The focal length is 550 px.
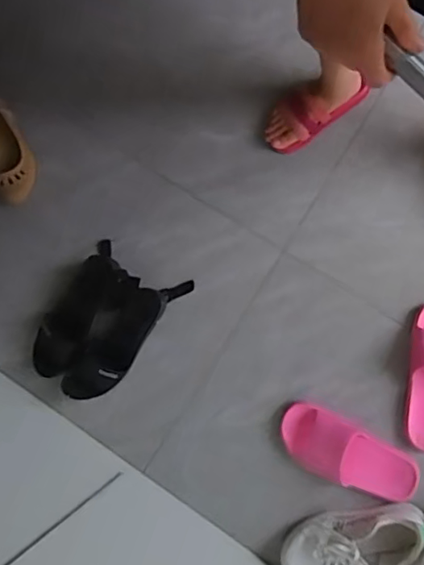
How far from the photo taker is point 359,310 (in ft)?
3.45

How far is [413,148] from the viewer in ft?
3.46

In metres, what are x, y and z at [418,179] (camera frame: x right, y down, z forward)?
(0.420, -0.210, 1.051)

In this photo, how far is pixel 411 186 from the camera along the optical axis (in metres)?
1.05

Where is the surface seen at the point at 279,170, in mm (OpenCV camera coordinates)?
(139, -233, 1093)

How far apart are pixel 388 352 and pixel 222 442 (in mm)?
350

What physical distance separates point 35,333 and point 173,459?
1.132 feet

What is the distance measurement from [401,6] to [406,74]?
74 mm

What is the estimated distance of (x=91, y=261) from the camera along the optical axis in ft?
3.56

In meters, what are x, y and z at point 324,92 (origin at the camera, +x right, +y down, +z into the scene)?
(0.222, -0.378, 1.023)

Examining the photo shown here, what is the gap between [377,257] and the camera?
3.476 ft

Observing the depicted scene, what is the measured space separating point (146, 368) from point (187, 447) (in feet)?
0.53

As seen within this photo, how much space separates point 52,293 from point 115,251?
14.0cm

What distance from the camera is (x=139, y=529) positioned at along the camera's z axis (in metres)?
1.04

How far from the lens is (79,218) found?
1.13 meters

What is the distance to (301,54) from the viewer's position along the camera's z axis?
109.3 cm

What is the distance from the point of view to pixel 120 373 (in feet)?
3.49

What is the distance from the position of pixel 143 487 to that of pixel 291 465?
266 mm
